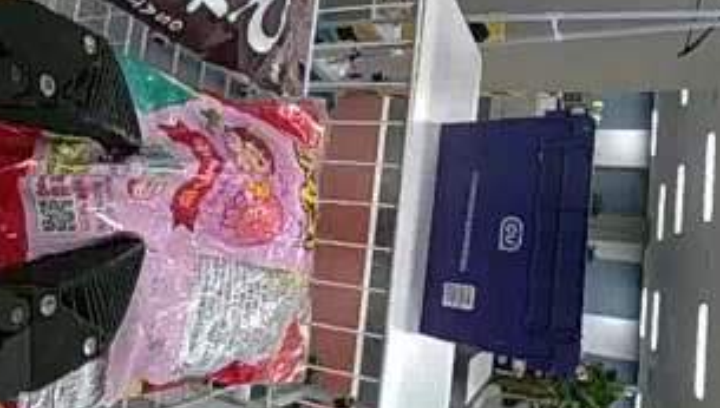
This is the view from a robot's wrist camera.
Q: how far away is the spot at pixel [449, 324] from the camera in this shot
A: about 45.2 inches
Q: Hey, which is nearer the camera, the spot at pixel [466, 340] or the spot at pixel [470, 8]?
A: the spot at pixel [466, 340]
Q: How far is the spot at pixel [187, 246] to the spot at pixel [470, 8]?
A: about 84.4 inches
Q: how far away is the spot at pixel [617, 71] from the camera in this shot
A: about 86.9 inches
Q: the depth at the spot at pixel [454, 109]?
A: about 53.2 inches
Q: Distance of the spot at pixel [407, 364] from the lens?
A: about 44.4 inches
